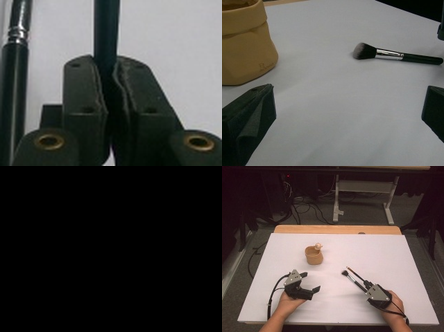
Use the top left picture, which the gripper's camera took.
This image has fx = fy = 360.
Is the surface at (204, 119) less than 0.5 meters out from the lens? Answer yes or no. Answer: yes
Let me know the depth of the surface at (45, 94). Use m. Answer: 0.16 meters, roughly.
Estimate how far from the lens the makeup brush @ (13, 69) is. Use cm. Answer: Depth: 14 centimeters.
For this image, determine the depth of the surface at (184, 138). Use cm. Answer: The surface at (184, 138) sits about 7 centimeters away.
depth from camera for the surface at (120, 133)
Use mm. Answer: About 86 millimeters.
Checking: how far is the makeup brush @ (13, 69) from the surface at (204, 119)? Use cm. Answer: It's about 13 centimeters.
